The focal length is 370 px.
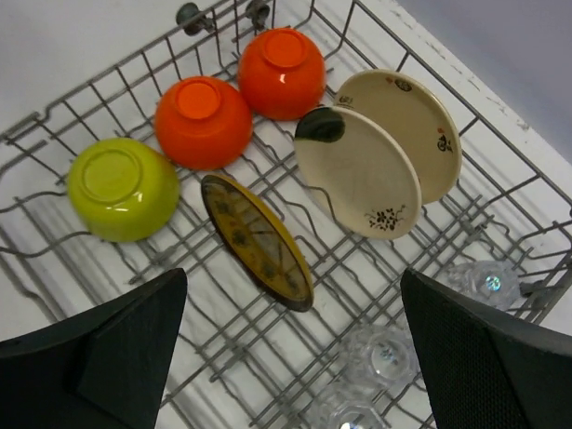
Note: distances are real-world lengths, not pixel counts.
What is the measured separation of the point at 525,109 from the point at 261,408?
0.50 metres

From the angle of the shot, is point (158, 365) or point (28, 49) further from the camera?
point (28, 49)

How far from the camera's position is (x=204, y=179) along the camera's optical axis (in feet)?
1.07

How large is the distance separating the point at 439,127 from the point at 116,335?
321 millimetres

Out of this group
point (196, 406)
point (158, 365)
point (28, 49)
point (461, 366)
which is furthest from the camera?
point (28, 49)

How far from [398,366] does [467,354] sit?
24.6 cm

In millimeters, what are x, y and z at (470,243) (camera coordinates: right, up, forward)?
(213, -33, 416)

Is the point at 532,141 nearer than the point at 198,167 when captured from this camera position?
No

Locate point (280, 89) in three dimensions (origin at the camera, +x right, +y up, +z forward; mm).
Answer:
(-6, 138, 409)

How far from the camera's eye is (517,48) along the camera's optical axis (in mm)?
466

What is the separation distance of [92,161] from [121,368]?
1.049 feet

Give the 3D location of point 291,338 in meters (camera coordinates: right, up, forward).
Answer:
(0.006, -0.130, 0.381)

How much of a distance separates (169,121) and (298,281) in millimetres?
215

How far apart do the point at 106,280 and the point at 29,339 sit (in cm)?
33.8

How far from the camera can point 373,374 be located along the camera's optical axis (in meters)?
0.31

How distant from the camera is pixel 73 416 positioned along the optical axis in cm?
7.5

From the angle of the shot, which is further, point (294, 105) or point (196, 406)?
point (294, 105)

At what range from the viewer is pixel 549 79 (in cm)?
45.9

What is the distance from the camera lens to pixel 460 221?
0.42m

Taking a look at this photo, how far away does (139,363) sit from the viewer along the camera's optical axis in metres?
0.10

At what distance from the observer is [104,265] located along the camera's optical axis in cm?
39.2

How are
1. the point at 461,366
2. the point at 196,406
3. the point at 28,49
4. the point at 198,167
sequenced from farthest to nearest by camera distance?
the point at 28,49 → the point at 198,167 → the point at 196,406 → the point at 461,366

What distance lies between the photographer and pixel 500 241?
16.72 inches
